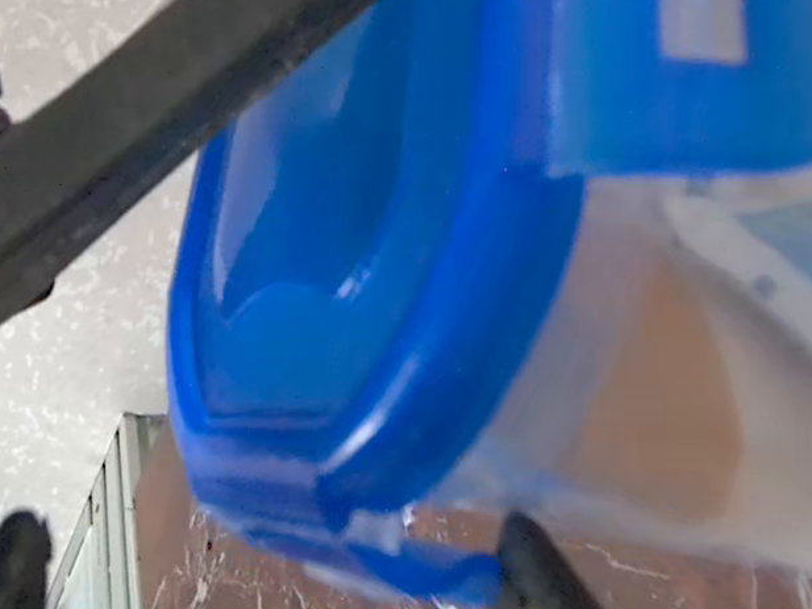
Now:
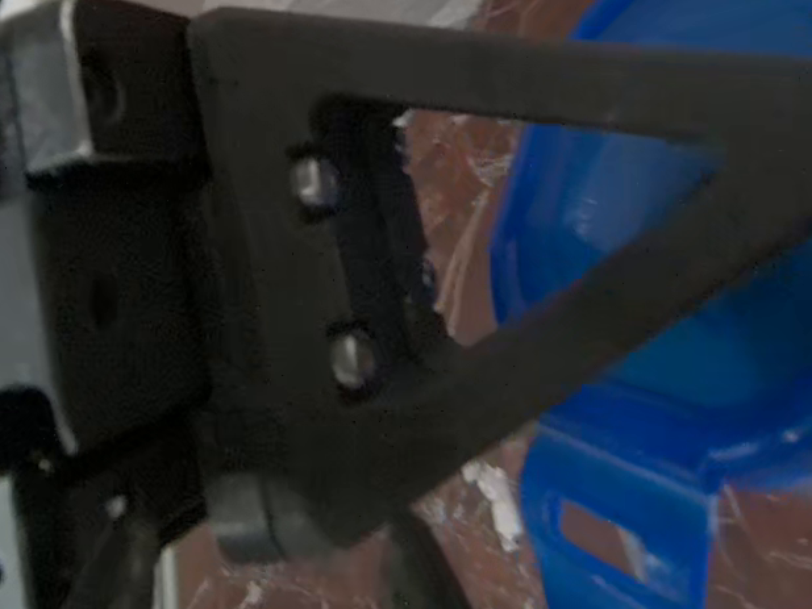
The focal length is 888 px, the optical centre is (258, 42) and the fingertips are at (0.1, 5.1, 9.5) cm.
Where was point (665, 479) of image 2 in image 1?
[288, 522]
